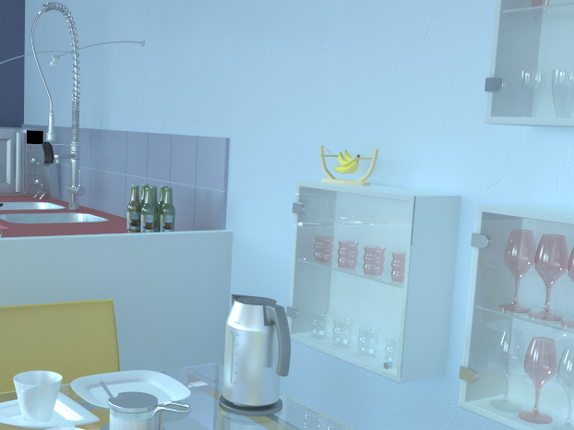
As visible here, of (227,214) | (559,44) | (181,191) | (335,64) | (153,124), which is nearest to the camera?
(559,44)

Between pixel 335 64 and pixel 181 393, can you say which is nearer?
pixel 181 393

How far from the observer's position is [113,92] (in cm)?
359

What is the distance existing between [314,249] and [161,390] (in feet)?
2.20

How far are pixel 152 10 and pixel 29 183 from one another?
1.41m

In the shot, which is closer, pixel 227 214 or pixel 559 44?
pixel 559 44

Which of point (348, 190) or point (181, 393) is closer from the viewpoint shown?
point (181, 393)

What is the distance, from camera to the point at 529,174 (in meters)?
1.87

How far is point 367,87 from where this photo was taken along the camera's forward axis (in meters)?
2.28

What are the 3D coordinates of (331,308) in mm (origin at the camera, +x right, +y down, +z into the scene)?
(117, 248, 2172)

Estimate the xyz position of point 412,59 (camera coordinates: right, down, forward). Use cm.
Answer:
(32, -40, 215)

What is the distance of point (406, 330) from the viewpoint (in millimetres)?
1969

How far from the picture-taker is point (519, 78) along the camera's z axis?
1696mm

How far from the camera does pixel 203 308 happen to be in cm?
280

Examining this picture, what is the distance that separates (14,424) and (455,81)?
1.29 meters

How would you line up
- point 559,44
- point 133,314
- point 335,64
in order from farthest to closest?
point 133,314
point 335,64
point 559,44

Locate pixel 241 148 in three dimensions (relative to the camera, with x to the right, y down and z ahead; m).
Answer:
(-0.16, -0.23, 2.79)

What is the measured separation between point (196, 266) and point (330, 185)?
2.53ft

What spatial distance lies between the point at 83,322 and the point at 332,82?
988 mm

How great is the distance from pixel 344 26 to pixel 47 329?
3.85ft

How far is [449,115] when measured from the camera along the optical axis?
205cm

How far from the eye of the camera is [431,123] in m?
2.10

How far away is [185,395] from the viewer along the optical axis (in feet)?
5.47
